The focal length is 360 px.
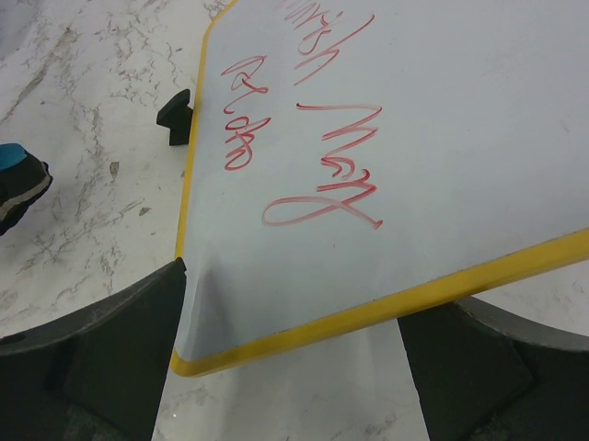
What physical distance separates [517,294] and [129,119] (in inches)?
11.88

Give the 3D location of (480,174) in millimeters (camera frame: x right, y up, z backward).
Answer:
(57, 14, -109)

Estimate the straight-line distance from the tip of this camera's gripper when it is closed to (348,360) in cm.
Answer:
7.5

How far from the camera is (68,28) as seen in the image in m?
0.359

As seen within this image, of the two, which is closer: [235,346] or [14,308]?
[235,346]

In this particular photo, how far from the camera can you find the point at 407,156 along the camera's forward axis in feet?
0.420

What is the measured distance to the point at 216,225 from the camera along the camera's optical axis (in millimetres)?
179

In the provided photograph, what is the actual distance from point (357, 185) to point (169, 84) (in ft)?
0.790

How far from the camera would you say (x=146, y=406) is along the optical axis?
0.110 m

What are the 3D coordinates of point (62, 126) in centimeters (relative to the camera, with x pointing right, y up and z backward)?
(-18.6, 7.7, -28.8)

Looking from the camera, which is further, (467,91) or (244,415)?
(244,415)

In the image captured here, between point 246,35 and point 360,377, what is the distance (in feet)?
0.767

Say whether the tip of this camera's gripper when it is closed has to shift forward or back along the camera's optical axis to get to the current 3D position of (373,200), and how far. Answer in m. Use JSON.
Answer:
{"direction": "back", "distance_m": 0.020}

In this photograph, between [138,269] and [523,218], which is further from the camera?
[138,269]

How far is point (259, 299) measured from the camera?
142 mm

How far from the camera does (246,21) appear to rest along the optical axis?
10.38 inches

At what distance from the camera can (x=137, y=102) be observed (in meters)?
0.300

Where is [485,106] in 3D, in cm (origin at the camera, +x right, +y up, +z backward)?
(6.4, 3.8, -11.8)

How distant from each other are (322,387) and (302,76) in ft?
0.533

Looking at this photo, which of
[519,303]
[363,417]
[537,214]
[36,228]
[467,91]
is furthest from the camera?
[36,228]

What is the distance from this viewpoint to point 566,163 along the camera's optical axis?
0.096 m

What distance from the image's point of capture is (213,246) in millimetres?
174

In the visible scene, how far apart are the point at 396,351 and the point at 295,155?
11.7 centimetres

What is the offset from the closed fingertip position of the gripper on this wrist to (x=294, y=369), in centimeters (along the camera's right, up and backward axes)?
(0.3, -5.7, -4.0)

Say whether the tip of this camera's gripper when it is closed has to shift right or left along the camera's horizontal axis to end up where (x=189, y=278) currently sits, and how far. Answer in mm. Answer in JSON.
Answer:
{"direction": "left", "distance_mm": 49}

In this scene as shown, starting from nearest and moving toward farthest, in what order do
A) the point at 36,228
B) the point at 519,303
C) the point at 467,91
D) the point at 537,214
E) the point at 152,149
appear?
the point at 537,214 < the point at 467,91 < the point at 519,303 < the point at 36,228 < the point at 152,149

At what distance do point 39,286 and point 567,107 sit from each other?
270 millimetres
